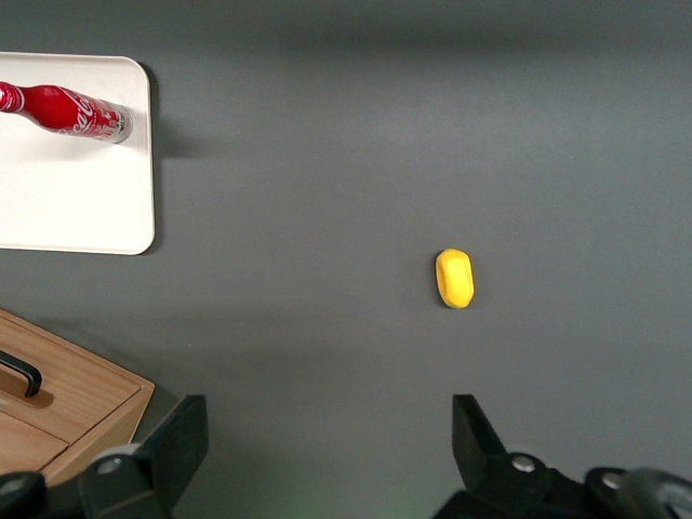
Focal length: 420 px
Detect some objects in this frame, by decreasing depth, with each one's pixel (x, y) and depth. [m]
- white tray: [58, 193], 0.591 m
- yellow object: [453, 267], 0.550 m
- wooden drawer box: [85, 404], 0.532 m
- red bottle: [54, 108], 0.442 m

